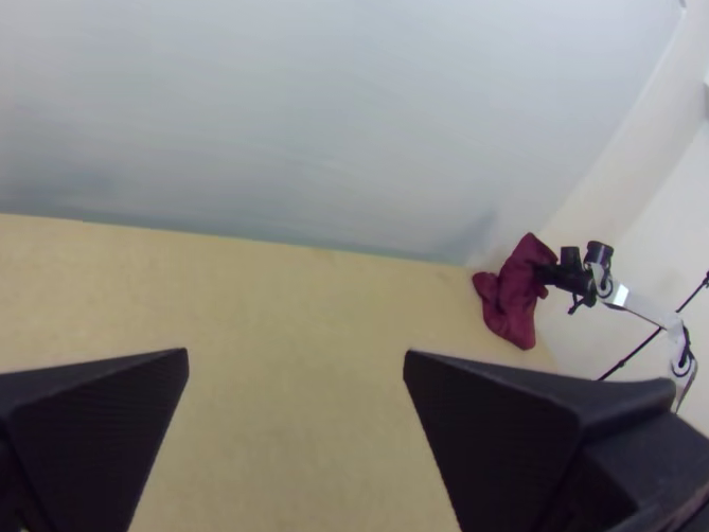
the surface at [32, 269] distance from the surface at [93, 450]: 43.3 centimetres
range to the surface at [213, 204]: 63.3 centimetres
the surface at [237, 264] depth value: 51.8 centimetres
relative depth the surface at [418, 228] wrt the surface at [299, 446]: 55.1 centimetres
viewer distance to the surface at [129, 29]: 35.0 centimetres
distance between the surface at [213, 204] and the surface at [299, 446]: 45.9 centimetres
